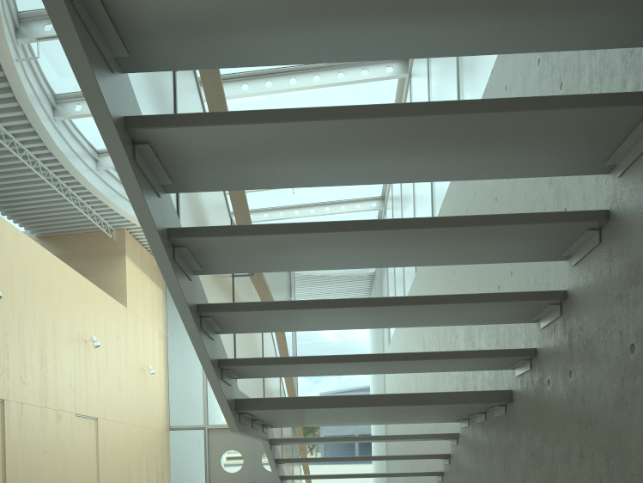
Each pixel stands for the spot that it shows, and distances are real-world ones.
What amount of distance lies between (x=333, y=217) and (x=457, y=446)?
10.5 metres

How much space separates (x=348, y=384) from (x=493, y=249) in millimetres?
13066

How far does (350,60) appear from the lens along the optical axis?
225 centimetres

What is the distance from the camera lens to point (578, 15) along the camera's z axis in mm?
2096

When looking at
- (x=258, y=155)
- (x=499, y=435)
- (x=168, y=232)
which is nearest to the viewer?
(x=258, y=155)

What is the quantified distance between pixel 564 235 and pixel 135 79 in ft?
5.06

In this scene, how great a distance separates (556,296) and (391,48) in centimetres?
134

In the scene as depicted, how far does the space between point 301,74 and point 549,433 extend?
24.7 ft

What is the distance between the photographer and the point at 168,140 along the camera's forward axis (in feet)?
7.55

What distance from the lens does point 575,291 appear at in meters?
2.93

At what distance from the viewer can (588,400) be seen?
2692 millimetres

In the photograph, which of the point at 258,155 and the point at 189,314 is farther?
the point at 189,314

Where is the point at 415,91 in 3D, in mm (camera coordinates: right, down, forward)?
(1089, -1642, 9317)

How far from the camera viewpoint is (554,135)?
2.36 meters

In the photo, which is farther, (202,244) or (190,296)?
(190,296)

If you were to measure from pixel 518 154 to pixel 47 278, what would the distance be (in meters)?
8.40

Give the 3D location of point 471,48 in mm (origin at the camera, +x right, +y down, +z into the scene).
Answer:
(406, -496, 2218)

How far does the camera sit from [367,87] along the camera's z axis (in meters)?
10.7

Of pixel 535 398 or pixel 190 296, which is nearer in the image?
pixel 190 296

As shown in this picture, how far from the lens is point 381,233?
8.73ft

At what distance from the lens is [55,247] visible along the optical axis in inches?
535

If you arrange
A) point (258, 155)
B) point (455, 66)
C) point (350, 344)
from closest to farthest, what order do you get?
point (258, 155)
point (455, 66)
point (350, 344)

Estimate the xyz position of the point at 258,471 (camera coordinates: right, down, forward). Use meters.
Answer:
(-1.36, 4.82, 15.16)
